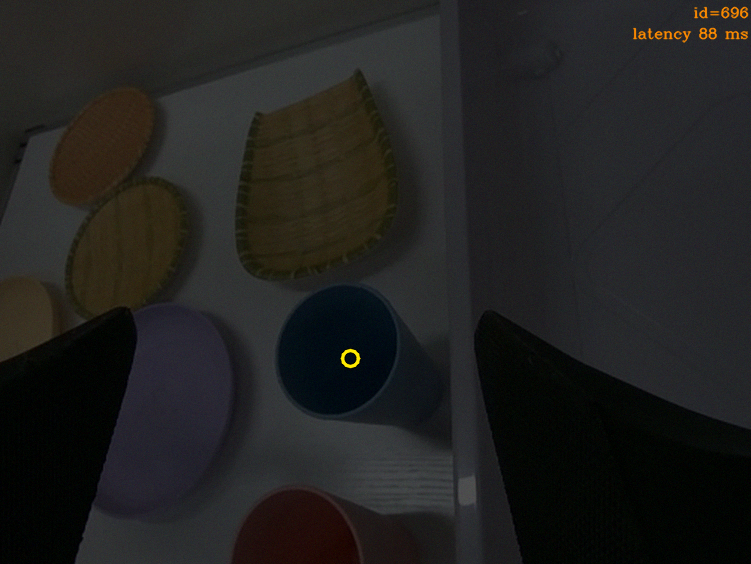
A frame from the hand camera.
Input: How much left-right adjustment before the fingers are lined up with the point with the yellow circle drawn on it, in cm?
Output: 2.4 centimetres to the right
